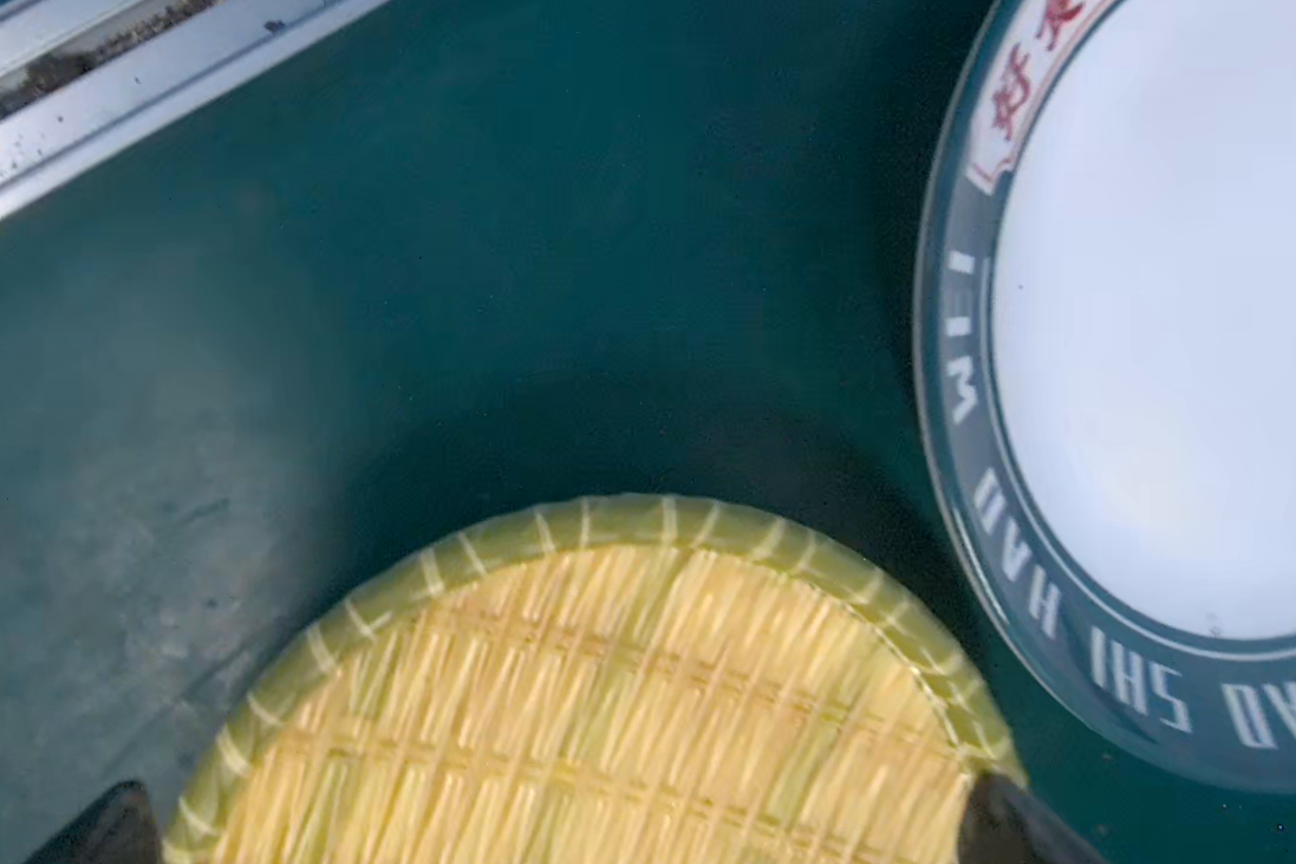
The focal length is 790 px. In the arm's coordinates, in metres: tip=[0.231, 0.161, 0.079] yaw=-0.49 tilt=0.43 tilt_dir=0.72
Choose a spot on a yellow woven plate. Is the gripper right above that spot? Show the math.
Yellow woven plate: at (616, 754)
Going straight down, the gripper lands at: (500, 639)
Gap right in the picture ≈ 0.023 m
Gap up in the picture ≈ -0.025 m
Picture right, in the arm's axes = (cos(yaw), sin(yaw)) = (cos(-0.49), sin(-0.49)) = (0.882, -0.471)
Picture up, in the arm's axes = (-sin(yaw), cos(yaw)) = (0.471, 0.882)
Move = gap right · picture right + gap up · picture up = 0.023 · (0.882, -0.471) + (-0.025) · (0.471, 0.882) = (0.009, -0.033) m
Target = tip + move = (0.231, 0.161) + (0.009, -0.033) = (0.240, 0.128) m
Distance to move = √(0.009² + (-0.033)²) = 0.034 m
Lined up (within 0.02 m)? 0.034 ≥ 0.02, so no
